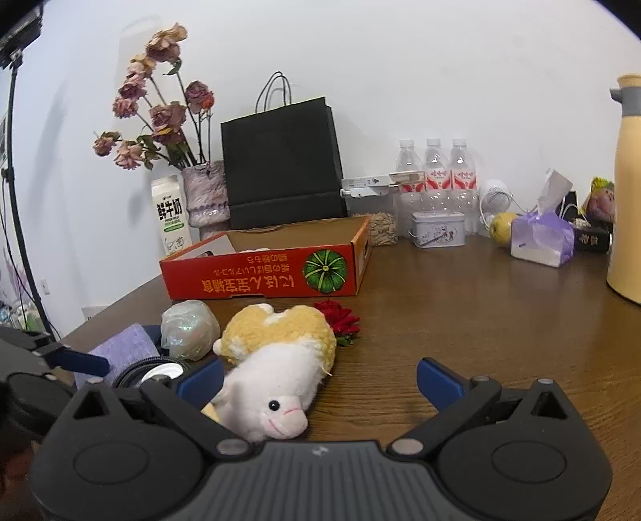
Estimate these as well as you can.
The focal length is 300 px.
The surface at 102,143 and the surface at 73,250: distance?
~677 millimetres

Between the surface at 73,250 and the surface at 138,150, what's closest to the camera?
That's the surface at 138,150.

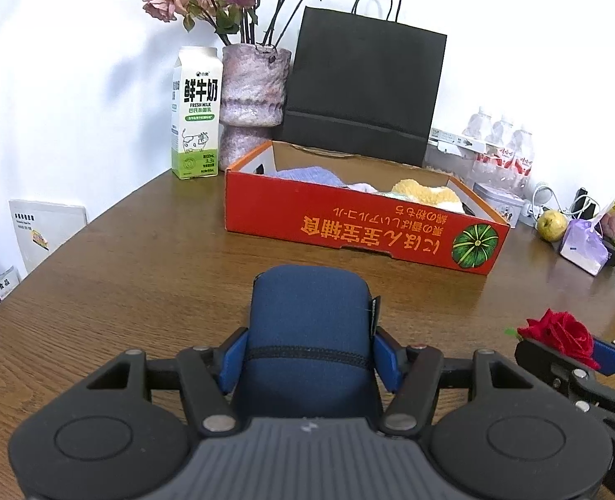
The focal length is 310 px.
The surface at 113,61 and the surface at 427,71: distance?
~693 millimetres

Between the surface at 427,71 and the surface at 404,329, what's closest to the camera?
That's the surface at 404,329.

